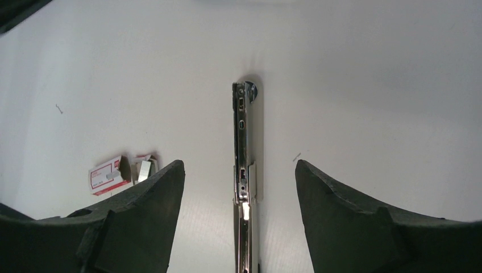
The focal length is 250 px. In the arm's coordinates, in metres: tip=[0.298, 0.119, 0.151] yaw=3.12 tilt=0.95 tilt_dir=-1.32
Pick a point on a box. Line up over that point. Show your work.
Box: at (109, 176)
Going straight down, the gripper lands at: (283, 152)
Offset right in the image: about -0.245 m
Offset up in the image: about -0.037 m
Image right, in the arm's axes = (cos(yaw), sin(yaw)) = (cos(3.12), sin(3.12)) = (-1.000, 0.022)
Image up, in the arm's axes = (-sin(yaw), cos(yaw)) = (-0.022, -1.000)
Move = offset right * image right + offset up * image up = -0.245 * (-1.000, 0.022) + (-0.037) * (-0.022, -1.000) = (0.246, 0.032) m
New position = tip + move = (0.298, 0.119) + (0.246, 0.032) = (0.544, 0.151) m
Length of the move = sqrt(0.246^2 + 0.032^2) = 0.248 m
Lined up already (within 0.02 m)? 0.248 >= 0.02, so no
